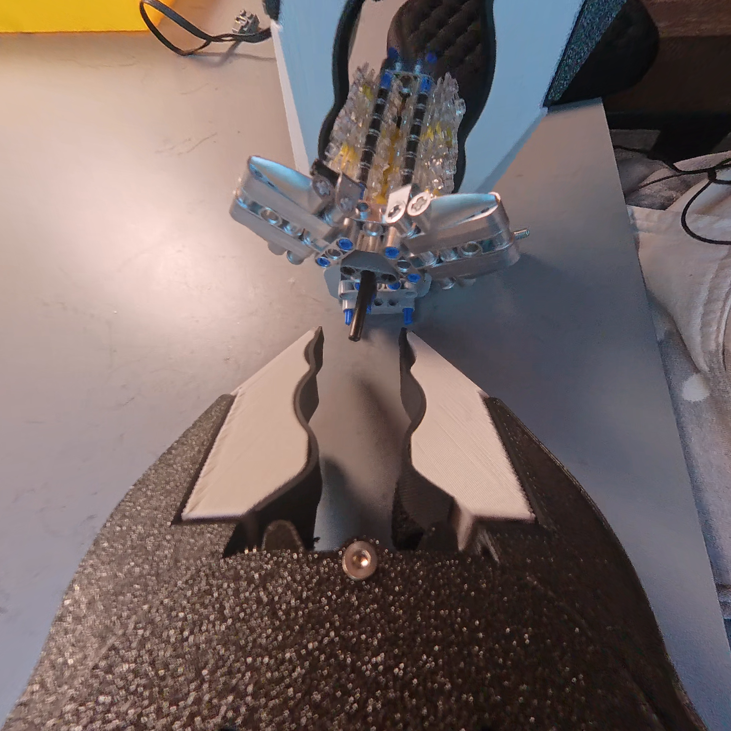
The point at 96,149 or the point at 590,504, farther from camera?
Answer:
The point at 96,149
Please compute the straight-line distance between the point at 139,397 and the point at 677,327. No need to be exact.
Answer:
Approx. 0.28 meters
Range to the point at 117,501? No need to be exact.
Answer:
Approx. 0.15 meters
is the point at 139,397 closer than 0.1 meters to the camera
Answer:
No
Calculate the distance from the point at 133,413 to the point at 117,501. No need to be exact.
Answer:
Approx. 0.04 meters
how far is it the point at 590,504 to the point at 96,149
No need to be exact.
Answer:
Approx. 0.36 meters
For this image, determine the depth of the point at 677,327. No need to be exact.
Answer:
Approx. 0.15 meters
